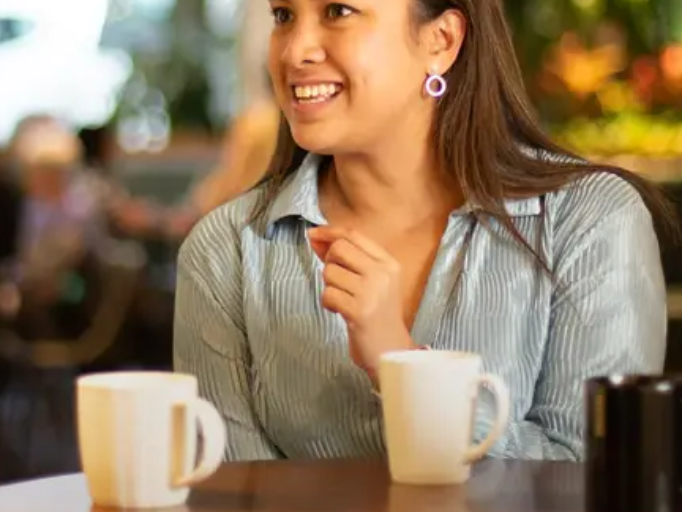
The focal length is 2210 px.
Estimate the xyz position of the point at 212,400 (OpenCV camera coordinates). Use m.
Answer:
(-0.15, 0.17, 2.61)

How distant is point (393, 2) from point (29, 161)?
6422mm

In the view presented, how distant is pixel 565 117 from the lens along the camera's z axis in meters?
9.81

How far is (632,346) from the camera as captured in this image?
100 inches

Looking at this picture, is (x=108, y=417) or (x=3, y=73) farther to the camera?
(x=3, y=73)

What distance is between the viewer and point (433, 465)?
6.77ft

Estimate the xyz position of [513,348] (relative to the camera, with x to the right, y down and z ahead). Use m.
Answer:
(0.20, 0.11, 2.56)

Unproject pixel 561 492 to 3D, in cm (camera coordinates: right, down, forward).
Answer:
(20, 22, 204)

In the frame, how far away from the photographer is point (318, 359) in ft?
8.45

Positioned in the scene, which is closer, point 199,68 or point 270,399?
point 270,399

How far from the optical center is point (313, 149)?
2.59m

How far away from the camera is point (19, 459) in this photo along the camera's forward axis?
822 cm

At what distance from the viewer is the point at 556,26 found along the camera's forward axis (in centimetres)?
1065

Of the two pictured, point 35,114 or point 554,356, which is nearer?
point 554,356

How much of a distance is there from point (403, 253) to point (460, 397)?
62cm

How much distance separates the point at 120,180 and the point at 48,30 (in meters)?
1.54

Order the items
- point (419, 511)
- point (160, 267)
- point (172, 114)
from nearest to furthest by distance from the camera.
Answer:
point (419, 511), point (160, 267), point (172, 114)

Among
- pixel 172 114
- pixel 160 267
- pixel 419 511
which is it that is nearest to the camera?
pixel 419 511

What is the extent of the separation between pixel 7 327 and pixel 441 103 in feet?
19.4

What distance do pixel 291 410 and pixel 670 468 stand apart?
29.9 inches

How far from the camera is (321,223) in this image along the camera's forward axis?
8.73 feet

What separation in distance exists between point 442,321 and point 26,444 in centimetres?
612

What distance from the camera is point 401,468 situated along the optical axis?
2.08 metres
